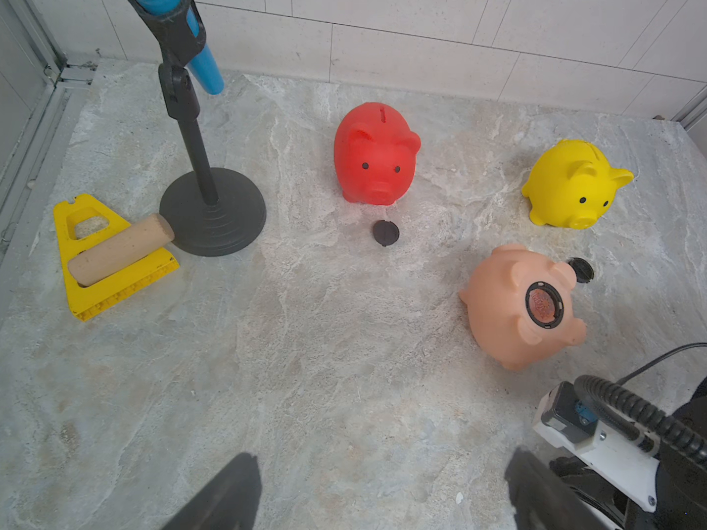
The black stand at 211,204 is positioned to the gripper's left.
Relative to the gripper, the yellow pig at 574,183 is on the right.
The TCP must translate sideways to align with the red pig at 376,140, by 11 mm left.
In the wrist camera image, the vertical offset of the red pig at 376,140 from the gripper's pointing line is 46 mm up.
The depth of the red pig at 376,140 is 369 mm.
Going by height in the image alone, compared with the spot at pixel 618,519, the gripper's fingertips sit higher.
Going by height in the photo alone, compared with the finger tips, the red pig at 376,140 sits higher.
